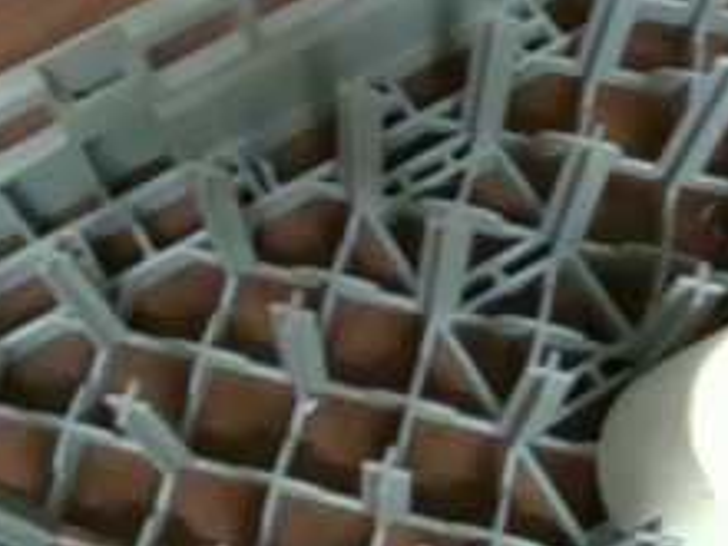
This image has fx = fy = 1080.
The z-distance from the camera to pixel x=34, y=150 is 0.36 meters.
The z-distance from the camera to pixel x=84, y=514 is 0.38 meters.
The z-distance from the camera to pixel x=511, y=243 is 0.40 meters.
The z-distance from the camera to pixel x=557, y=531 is 0.37 meters.
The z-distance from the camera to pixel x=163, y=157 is 0.41 meters.
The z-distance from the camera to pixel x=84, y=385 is 0.39 meters.
